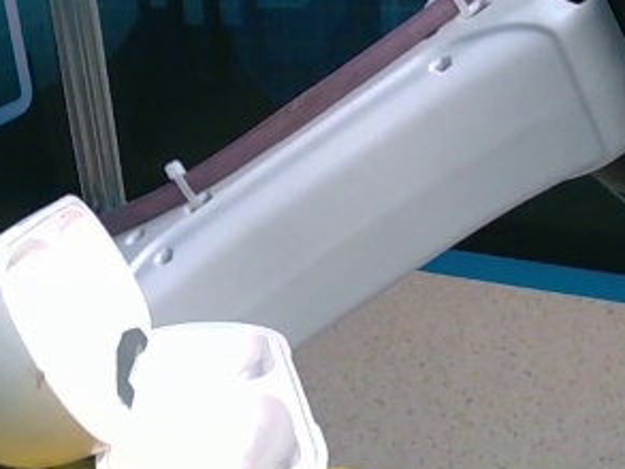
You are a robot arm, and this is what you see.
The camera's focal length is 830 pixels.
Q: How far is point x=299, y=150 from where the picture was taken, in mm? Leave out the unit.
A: 234
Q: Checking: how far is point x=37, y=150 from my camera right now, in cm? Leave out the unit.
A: 89.9
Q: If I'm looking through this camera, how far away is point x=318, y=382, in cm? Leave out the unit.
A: 65.9
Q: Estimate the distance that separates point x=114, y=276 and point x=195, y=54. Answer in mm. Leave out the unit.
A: 818
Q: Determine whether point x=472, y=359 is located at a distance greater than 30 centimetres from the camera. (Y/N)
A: Y
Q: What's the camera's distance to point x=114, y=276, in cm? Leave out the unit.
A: 9.4
